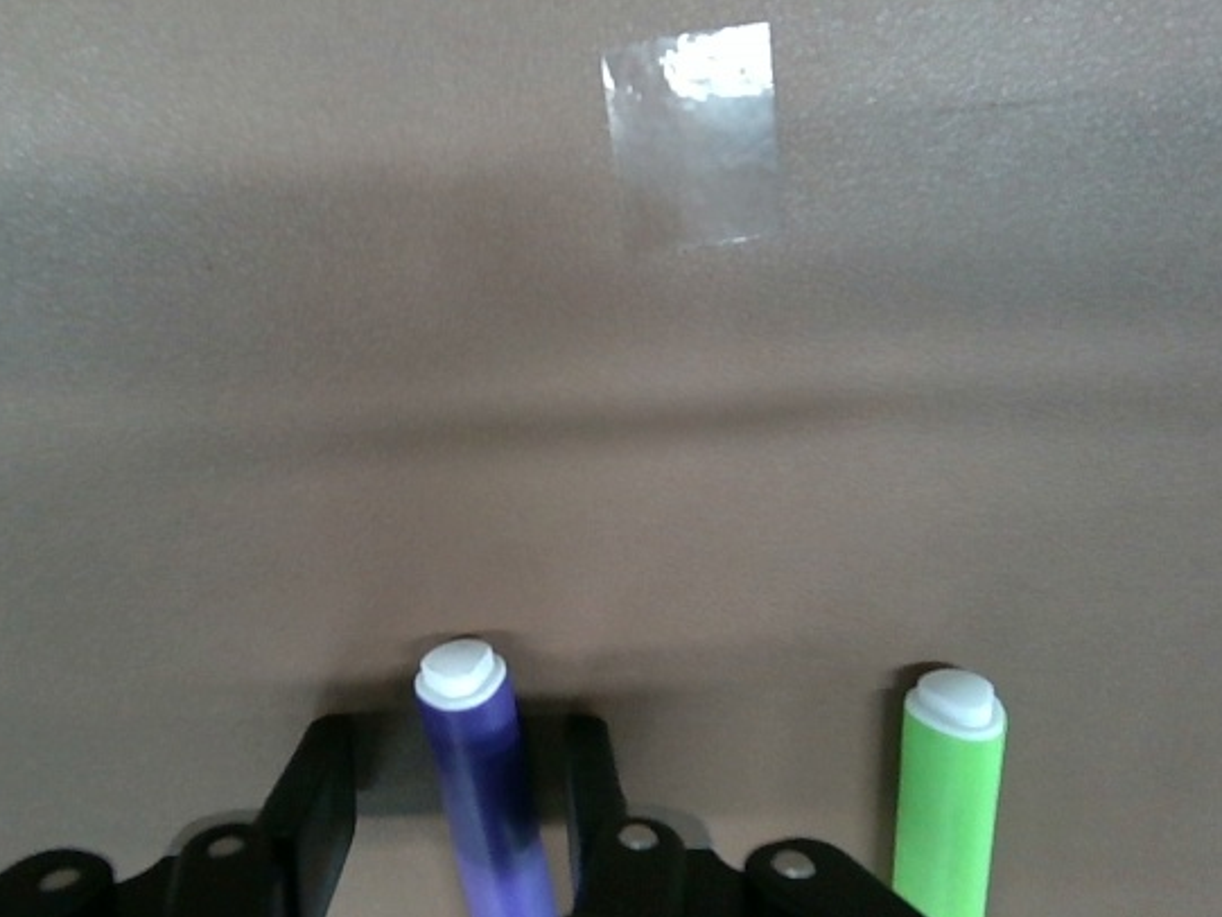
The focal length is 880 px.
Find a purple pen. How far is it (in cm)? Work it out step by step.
Position in the image: (486, 811)
Edge pixels: (446, 817), (533, 795)
Apparent span = √((533 − 446)² + (817 − 795)²) = 90 px
Actual span ≈ 1.6 cm
Depth = focal length × actual span ÷ apparent span = 880 × 1.6 ÷ 90 = 15.6 cm
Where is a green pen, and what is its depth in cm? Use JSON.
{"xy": [952, 798], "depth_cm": 14.8}
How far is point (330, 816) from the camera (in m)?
0.146
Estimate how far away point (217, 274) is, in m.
0.133
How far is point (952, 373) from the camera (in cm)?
13.7
